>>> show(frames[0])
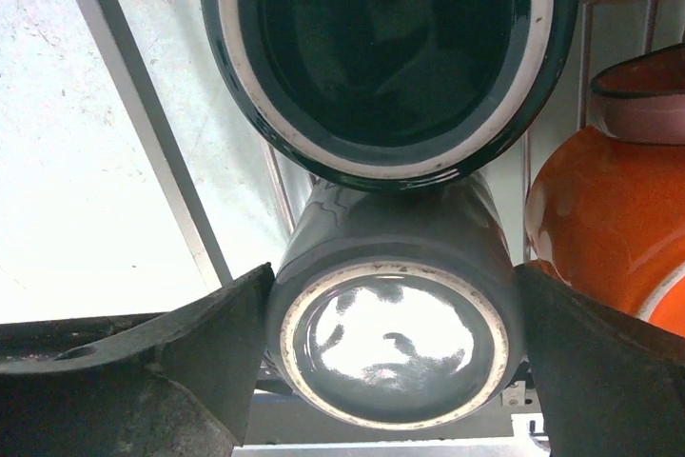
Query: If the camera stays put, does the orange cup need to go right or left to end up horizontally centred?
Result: Left.
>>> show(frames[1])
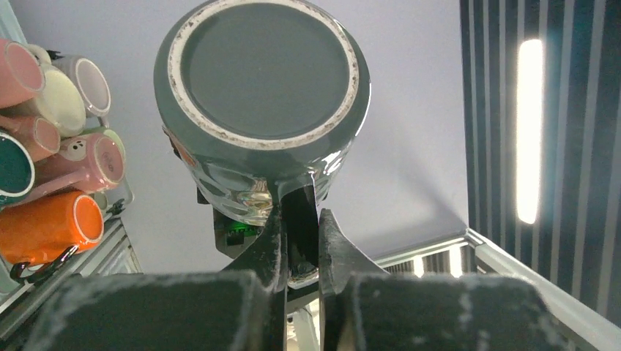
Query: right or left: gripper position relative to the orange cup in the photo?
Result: Right.
